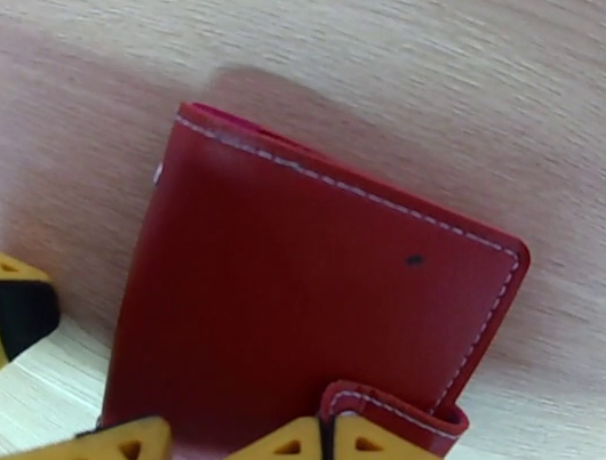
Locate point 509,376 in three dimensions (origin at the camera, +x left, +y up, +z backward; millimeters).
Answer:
(-49, -36, -104)

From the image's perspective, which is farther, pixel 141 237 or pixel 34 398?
pixel 34 398

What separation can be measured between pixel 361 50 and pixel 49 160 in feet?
0.269

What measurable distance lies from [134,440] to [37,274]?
6.2 centimetres

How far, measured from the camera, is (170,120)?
10.3 centimetres

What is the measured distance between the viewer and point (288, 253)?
0.304 feet

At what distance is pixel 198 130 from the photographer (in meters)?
0.089

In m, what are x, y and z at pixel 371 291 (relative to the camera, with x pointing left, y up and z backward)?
(-0.013, -0.012, -0.092)

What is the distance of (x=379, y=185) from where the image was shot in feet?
0.290

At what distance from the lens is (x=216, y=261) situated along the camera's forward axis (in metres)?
0.095

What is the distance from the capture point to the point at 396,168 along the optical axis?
0.097 meters

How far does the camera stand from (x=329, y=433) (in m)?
0.086

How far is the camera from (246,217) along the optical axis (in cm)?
9.2

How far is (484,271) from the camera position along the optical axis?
0.089 meters

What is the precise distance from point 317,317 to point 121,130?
0.061 m

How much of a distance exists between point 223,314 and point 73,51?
0.073 meters

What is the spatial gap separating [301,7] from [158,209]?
51 mm

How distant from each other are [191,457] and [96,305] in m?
0.047

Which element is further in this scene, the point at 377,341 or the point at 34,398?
the point at 34,398

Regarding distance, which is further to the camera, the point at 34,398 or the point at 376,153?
the point at 34,398

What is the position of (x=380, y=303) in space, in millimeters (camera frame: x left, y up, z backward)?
(-15, -14, -93)
